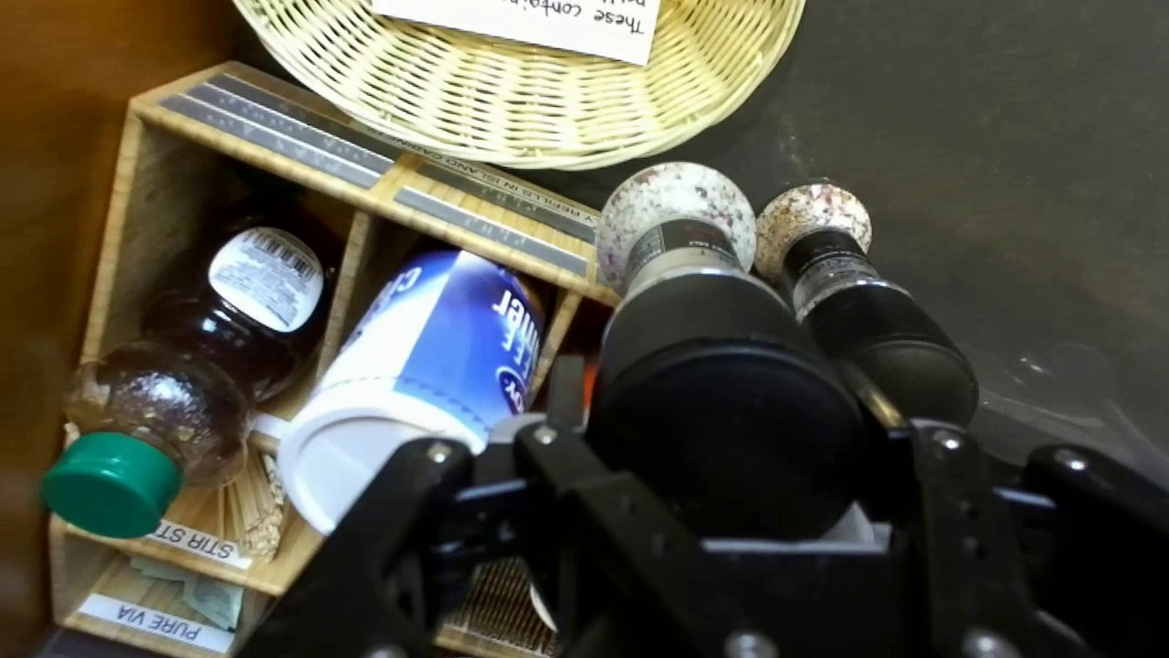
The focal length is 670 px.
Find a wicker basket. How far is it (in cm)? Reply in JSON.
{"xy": [509, 103], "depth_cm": 30.4}
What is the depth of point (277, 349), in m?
0.31
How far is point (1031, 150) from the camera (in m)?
0.33
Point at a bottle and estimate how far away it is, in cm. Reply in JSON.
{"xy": [160, 400], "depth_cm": 25.1}
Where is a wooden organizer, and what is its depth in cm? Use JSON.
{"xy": [229, 115], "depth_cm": 28.3}
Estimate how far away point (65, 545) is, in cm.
33.8
